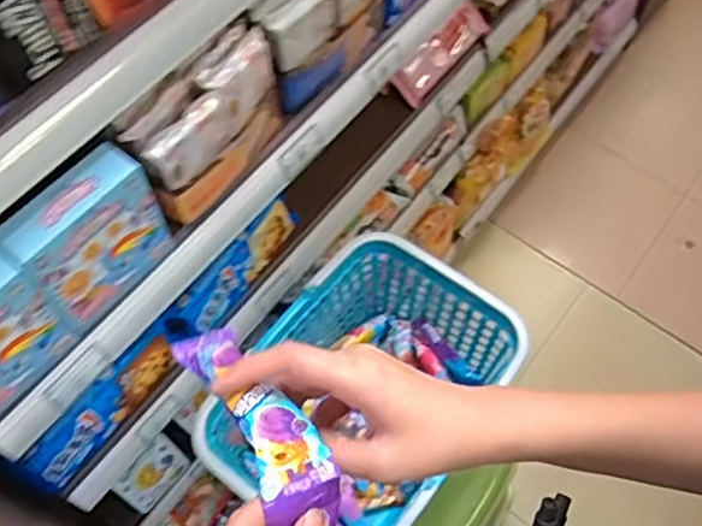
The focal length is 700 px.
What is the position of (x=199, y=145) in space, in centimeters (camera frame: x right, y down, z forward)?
(-13.7, -10.7, 64.6)

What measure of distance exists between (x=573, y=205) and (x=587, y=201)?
0.038 m

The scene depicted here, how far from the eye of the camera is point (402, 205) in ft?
4.031

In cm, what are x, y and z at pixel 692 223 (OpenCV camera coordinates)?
(85.3, -9.9, 172.3)

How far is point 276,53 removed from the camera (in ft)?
2.277

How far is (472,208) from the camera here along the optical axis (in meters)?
1.422

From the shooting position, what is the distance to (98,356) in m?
0.667

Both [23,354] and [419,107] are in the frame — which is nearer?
[23,354]

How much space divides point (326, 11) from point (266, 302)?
0.386 meters

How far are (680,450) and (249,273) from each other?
603 mm

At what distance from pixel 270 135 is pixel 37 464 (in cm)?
42.9

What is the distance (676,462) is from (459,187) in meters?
1.024

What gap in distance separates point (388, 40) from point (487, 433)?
1.931 ft

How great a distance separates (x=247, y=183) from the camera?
74.6 cm

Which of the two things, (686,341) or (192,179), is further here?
(686,341)

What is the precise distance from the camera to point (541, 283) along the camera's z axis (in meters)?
1.754

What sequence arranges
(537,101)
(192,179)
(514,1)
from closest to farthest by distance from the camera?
(192,179) → (514,1) → (537,101)

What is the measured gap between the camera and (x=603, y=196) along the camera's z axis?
70.59 inches

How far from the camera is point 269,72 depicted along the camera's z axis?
69.8 centimetres

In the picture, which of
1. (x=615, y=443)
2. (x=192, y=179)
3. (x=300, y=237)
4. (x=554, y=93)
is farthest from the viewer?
(x=554, y=93)

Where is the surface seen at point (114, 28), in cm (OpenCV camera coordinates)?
(-18.6, -18.6, 56.8)

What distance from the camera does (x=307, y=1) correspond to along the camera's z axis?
2.256 ft

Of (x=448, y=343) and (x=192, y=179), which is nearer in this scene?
(x=192, y=179)
